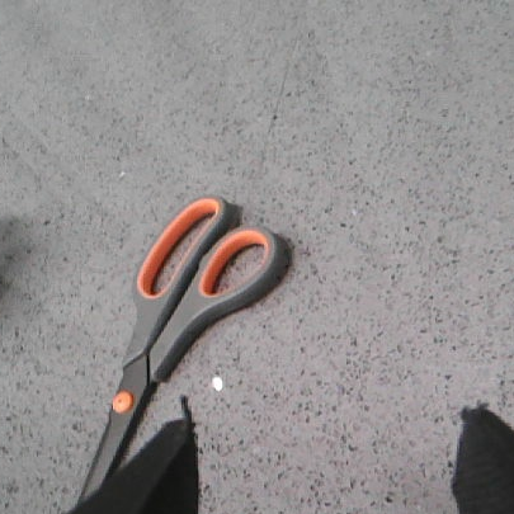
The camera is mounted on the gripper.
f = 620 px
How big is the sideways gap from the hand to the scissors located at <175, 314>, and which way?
Left 75 mm
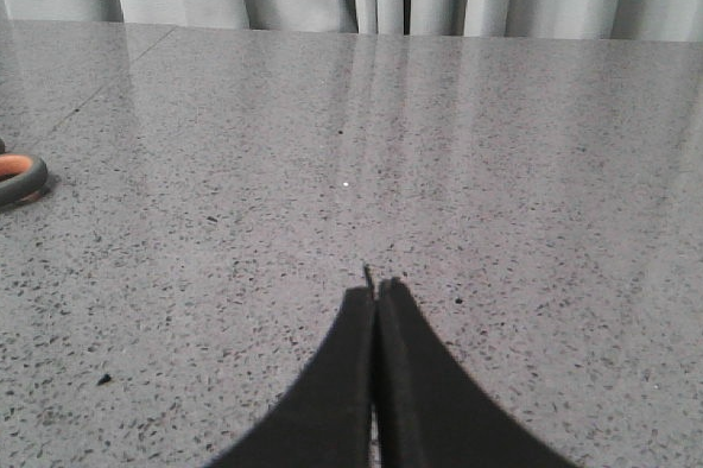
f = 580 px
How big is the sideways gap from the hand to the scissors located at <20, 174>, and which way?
Left 177 mm
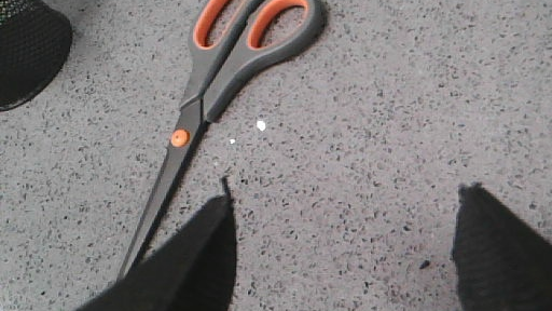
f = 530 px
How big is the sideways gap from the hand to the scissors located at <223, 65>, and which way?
Left 70 mm
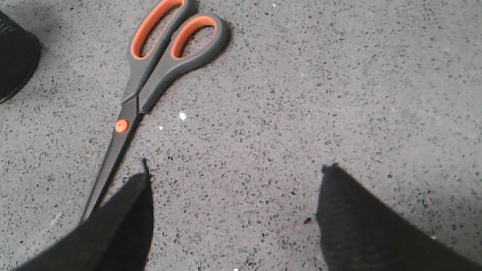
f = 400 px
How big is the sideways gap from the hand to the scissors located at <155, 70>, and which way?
Left 61 mm
